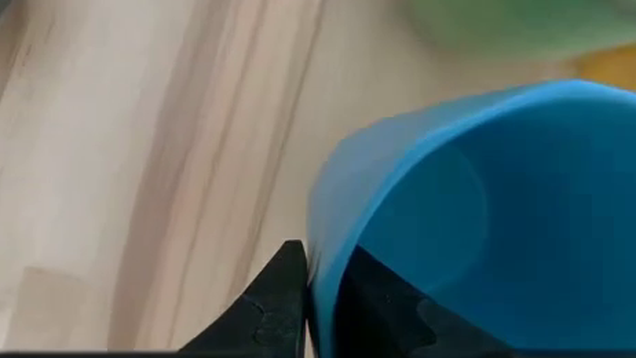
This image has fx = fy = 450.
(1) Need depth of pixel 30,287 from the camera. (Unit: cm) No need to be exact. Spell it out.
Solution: thirty-one centimetres
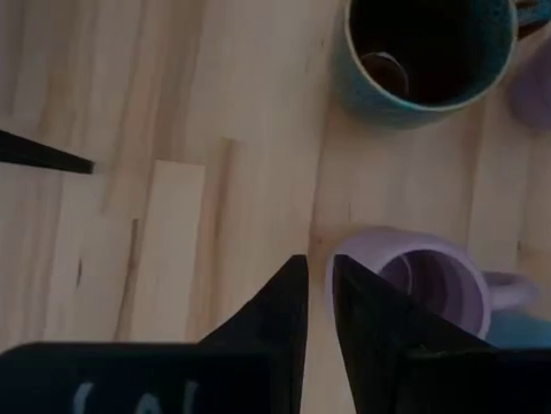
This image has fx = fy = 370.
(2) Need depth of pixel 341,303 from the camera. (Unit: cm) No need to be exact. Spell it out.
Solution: nine centimetres
